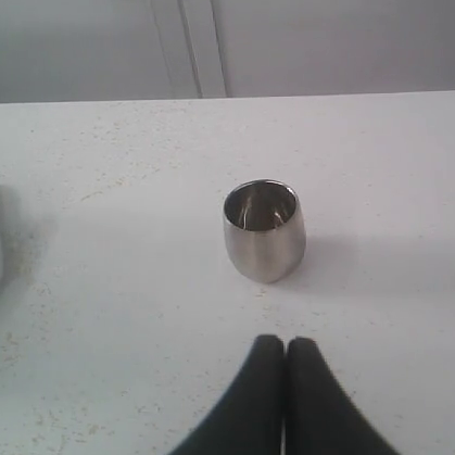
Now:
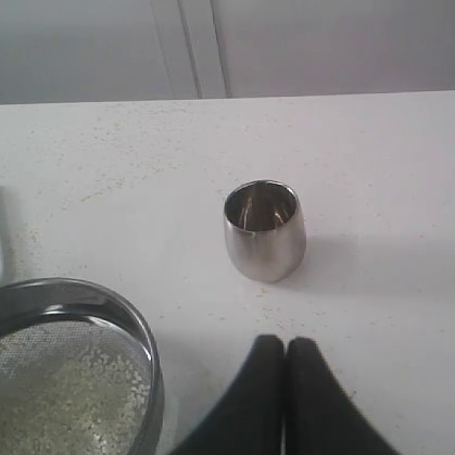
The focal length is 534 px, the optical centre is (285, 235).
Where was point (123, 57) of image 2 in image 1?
[122, 56]
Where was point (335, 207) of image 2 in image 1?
[336, 211]
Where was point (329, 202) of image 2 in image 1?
[330, 206]
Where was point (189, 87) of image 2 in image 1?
[189, 86]
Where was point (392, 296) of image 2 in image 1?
[393, 301]
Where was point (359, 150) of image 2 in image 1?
[360, 153]
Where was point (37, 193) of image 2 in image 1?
[38, 196]
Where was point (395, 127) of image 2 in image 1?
[396, 130]
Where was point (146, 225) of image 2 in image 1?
[147, 228]
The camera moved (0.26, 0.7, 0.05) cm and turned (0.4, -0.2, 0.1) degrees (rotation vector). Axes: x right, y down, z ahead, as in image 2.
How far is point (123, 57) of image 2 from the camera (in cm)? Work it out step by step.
Match in image 1: (122, 56)
Lens distortion: small
Without the rotation = (122, 56) rotated by (-0.4, 0.2, -0.1) degrees = (124, 61)
Disparity in y = 61 - 57 = 4 px, too small to triangulate
Depth ≈ 113.4 cm
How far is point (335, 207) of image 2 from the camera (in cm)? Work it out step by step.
Match in image 1: (336, 211)
Lens distortion: small
Without the rotation = (336, 211) rotated by (-0.4, 0.2, -0.1) degrees = (338, 215)
Disparity in y = 215 - 207 = 8 px, too small to triangulate
Depth ≈ 55.6 cm
